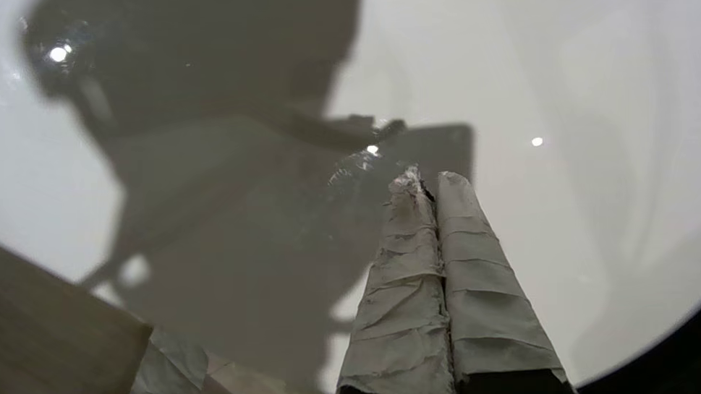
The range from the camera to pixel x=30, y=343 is 22.1 in.
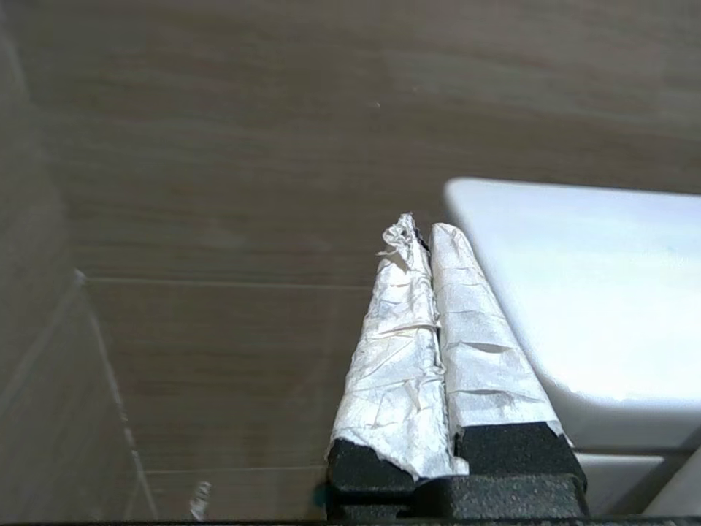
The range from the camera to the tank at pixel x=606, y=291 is 8.2 in.
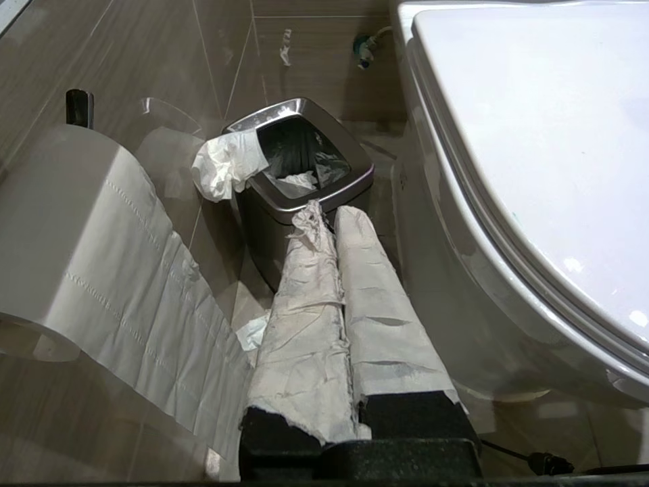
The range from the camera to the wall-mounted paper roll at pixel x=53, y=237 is 6.8 in.
